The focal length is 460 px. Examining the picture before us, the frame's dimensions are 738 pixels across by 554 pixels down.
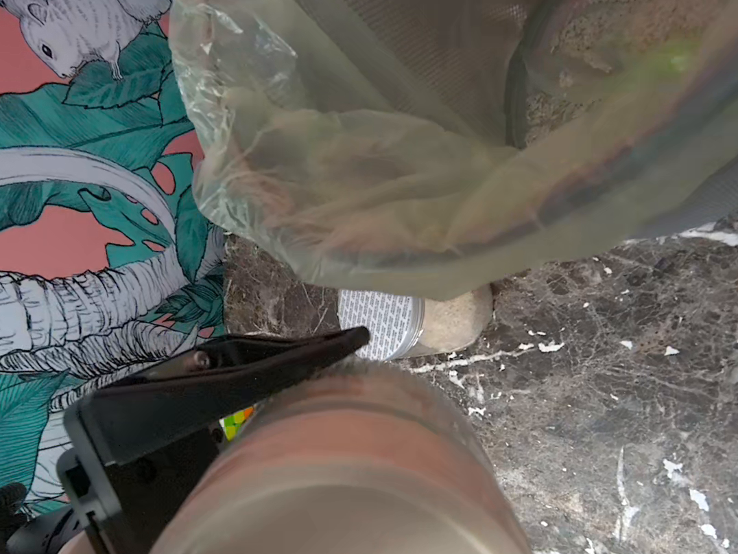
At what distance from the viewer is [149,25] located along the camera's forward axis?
73.2cm

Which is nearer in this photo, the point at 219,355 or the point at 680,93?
the point at 680,93

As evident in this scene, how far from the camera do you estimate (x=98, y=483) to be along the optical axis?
128 millimetres

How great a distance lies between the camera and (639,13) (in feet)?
1.163

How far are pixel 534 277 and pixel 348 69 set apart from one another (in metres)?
0.237

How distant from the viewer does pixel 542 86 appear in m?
0.401

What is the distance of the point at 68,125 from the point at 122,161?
0.078 m

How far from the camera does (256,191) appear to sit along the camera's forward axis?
19.7cm

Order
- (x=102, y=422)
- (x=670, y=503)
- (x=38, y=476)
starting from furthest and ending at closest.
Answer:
(x=38, y=476)
(x=670, y=503)
(x=102, y=422)

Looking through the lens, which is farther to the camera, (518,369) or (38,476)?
(38,476)

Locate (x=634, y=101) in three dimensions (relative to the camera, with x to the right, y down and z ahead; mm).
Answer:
(56, -34, 107)

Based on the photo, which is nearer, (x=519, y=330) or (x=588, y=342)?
(x=588, y=342)

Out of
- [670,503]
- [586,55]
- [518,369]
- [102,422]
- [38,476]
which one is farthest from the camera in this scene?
[38,476]

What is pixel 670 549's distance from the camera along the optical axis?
0.333 m

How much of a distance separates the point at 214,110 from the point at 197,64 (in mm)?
22

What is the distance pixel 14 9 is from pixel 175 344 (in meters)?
0.465

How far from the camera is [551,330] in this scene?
0.399m

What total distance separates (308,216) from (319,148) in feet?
0.196

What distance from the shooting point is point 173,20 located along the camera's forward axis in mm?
229

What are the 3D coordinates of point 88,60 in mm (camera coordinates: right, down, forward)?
(-397, -279, 669)

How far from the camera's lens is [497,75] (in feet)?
1.325

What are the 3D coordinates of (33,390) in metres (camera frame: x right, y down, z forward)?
(-0.472, 0.150, 0.607)

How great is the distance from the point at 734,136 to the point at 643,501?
33.7 centimetres
